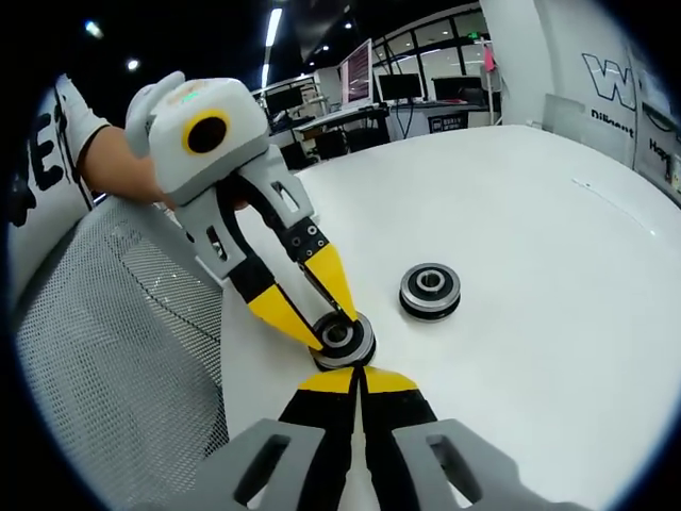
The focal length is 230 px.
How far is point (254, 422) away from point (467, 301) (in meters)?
0.168

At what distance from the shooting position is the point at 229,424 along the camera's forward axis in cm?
10.8

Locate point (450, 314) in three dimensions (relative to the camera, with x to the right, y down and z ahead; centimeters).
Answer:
(6.8, 3.7, 14.0)

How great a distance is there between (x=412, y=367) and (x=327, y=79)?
584.2cm

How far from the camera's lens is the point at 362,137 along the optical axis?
223.1 centimetres

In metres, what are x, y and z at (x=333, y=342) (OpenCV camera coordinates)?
(-0.010, 0.048, 0.127)

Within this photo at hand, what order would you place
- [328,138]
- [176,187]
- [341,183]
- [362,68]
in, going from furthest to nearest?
[328,138], [362,68], [341,183], [176,187]

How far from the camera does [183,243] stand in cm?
23.4

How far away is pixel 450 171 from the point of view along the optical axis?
326 millimetres

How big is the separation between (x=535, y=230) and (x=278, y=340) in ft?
0.876

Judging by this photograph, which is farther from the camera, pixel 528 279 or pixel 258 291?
pixel 528 279

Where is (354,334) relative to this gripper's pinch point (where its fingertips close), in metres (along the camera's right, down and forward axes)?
(-0.001, -0.019, 0.001)

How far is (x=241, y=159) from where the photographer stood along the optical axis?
11.9 centimetres

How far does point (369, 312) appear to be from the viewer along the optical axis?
0.527 feet

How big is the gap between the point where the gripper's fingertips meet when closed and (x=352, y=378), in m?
0.033

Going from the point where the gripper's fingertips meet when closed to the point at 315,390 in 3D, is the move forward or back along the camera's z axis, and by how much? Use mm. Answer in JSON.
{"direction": "back", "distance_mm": 42}

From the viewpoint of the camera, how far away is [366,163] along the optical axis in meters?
0.448

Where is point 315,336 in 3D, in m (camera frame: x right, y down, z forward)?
(-0.020, 0.043, 0.122)

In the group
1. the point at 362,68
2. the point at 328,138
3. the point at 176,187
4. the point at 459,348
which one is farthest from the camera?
the point at 328,138

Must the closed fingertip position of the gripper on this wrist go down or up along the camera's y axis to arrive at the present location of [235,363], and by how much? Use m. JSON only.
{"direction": "down", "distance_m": 0.021}

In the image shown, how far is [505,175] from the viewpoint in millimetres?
285

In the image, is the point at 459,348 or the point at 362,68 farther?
the point at 362,68

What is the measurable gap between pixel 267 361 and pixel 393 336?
3.63 inches

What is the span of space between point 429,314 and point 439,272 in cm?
3.3

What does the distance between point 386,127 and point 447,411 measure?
35.71 inches

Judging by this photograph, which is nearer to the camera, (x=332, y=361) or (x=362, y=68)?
(x=332, y=361)

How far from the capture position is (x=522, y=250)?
0.162 metres
